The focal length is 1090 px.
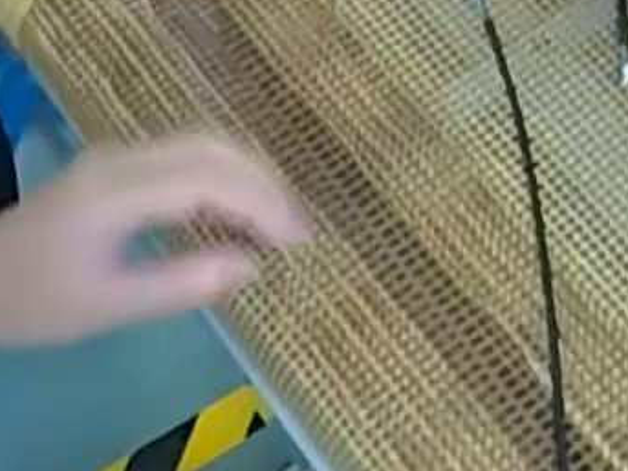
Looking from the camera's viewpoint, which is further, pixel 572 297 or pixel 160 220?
pixel 572 297

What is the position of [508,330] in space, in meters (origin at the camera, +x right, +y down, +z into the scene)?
(0.078, 0.038, 0.435)

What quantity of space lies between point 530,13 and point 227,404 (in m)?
0.62

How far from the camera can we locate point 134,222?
0.37 meters

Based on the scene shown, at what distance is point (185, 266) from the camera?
1.237 feet

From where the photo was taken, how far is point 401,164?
467 millimetres

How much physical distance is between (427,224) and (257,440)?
0.59 meters

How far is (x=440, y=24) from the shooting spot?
0.49 m

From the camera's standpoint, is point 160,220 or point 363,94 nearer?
point 160,220

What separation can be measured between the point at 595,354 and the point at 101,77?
0.812ft

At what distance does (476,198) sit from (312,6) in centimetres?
12.0

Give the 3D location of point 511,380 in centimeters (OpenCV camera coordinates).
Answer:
(7.8, 5.7, 42.6)

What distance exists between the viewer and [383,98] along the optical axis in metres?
0.48

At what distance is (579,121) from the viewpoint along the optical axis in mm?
472

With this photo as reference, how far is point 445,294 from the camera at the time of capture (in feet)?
1.46

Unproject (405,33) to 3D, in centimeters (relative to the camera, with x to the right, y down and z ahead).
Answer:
(4.2, -9.1, 49.4)

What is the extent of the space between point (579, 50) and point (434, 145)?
0.272 feet

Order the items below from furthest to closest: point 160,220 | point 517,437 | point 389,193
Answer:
point 389,193, point 517,437, point 160,220

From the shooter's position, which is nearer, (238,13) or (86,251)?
(86,251)

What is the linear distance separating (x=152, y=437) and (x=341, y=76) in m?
0.62

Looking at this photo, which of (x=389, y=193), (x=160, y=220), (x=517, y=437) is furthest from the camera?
(x=389, y=193)

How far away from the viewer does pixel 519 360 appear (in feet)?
1.41

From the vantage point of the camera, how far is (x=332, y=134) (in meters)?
0.47
